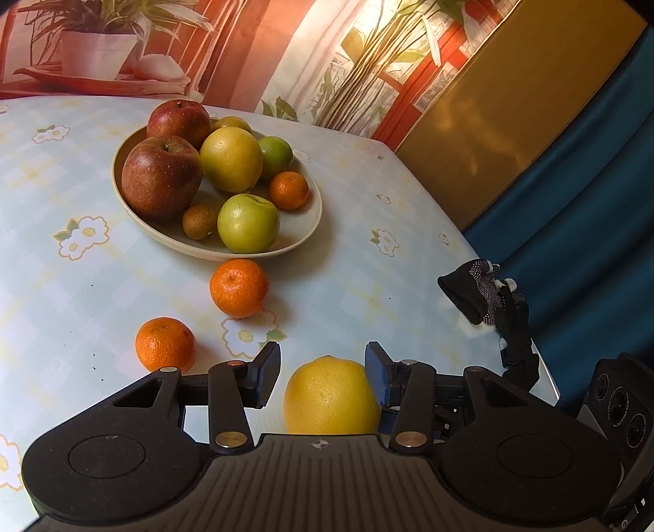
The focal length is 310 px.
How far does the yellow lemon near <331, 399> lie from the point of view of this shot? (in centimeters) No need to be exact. 14cm.
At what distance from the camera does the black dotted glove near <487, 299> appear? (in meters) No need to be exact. 0.36m.
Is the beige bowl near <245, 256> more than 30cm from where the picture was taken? No.
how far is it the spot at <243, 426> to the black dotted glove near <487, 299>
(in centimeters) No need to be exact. 37cm.
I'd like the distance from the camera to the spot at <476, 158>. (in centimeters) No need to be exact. 69cm.
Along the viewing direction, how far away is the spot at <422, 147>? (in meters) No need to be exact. 0.72m.
